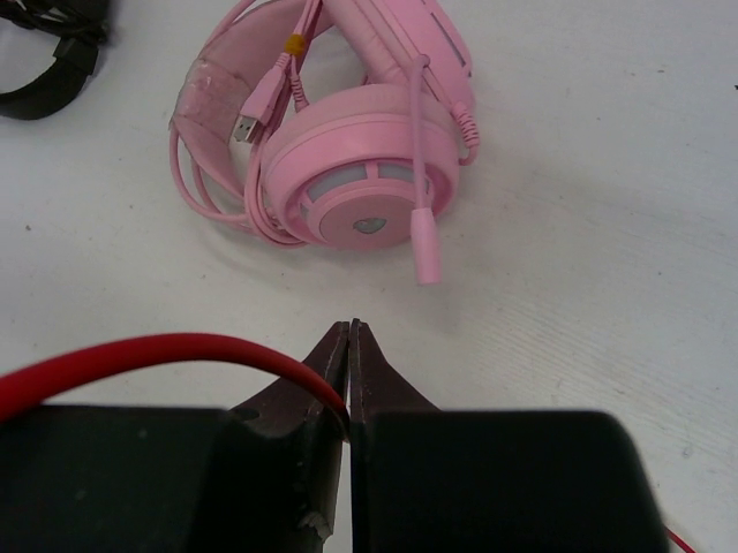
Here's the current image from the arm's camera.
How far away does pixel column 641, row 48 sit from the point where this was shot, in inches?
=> Approx. 10.9 in.
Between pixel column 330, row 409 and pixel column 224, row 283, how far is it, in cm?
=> Approx. 25.5 cm.
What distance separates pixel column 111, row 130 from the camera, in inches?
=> Approx. 15.0 in.
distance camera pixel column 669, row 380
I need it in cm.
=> Approx. 23.3 cm.
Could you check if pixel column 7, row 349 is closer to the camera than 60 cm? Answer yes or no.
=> Yes.
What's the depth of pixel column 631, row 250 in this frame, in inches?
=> Approx. 9.9 in.
